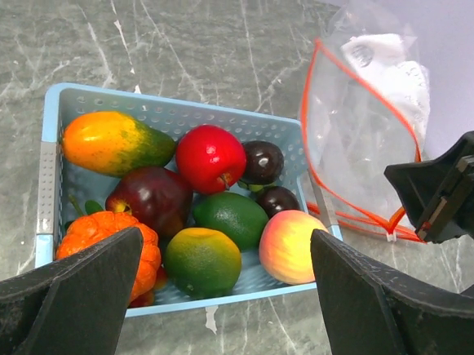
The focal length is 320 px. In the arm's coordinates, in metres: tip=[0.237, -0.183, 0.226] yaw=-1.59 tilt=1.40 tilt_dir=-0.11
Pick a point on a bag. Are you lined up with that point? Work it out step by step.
Bag: pixel (365, 106)
Where the gripper would land if it went straight down: (147, 302)
Offset right in the picture ≈ 0.161 m
Offset up in the picture ≈ 0.188 m
Picture right, in the arm's axes = (cos(yaw), sin(yaw)) = (cos(-1.59), sin(-1.59)) = (-0.019, -1.000)
Picture up, in the arm's axes = (-sin(yaw), cos(yaw)) = (1.000, -0.019)
Move = offset right × picture right + offset up × picture up = 0.161 × (-0.019, -1.000) + 0.188 × (1.000, -0.019) = (0.185, -0.165) m
New position = tip + move = (0.237, -0.183) + (0.185, -0.165) = (0.422, -0.348) m
Distance to move = √(0.185² + (-0.165)²) = 0.248 m
Lined up (within 0.02 m)? 0.248 ≥ 0.02, so no
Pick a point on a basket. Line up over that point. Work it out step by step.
Basket: pixel (67, 101)
Where the gripper would land if it went straight down: (147, 302)
Offset right in the picture ≈ -0.109 m
Offset up in the picture ≈ 0.161 m
Picture right, in the arm's axes = (cos(yaw), sin(yaw)) = (cos(-1.59), sin(-1.59)) = (-0.019, -1.000)
Picture up, in the arm's axes = (-sin(yaw), cos(yaw)) = (1.000, -0.019)
Move = offset right × picture right + offset up × picture up = -0.109 × (-0.019, -1.000) + 0.161 × (1.000, -0.019) = (0.163, 0.106) m
New position = tip + move = (0.237, -0.183) + (0.163, 0.106) = (0.400, -0.077) m
Distance to move = √(0.163² + 0.106²) = 0.194 m
Lined up to begin with (within 0.02 m)? 0.194 ≥ 0.02, so no
